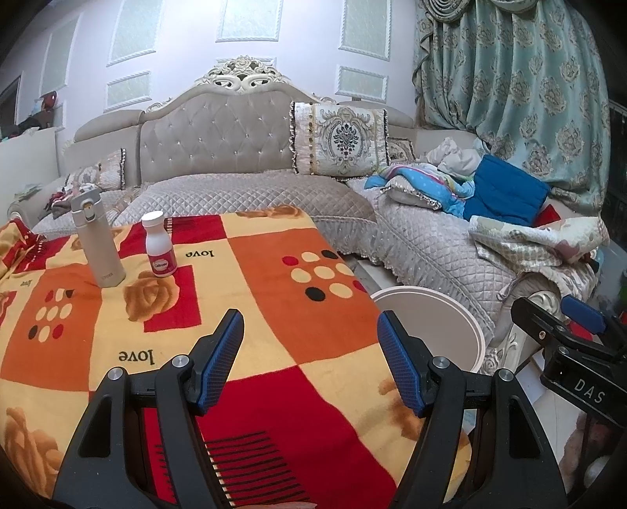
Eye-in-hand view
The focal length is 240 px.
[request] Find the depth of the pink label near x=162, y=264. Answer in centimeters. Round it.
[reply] Approx. 35 cm.
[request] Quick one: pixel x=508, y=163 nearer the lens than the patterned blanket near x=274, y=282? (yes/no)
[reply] No.
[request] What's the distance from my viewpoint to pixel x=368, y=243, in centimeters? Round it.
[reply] Approx. 131 cm.
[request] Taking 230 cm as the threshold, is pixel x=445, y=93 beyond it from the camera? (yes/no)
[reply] No.
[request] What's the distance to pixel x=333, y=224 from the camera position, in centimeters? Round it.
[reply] Approx. 123 cm.
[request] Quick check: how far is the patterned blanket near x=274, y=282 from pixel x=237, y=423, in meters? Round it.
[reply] Approx. 0.23 m.
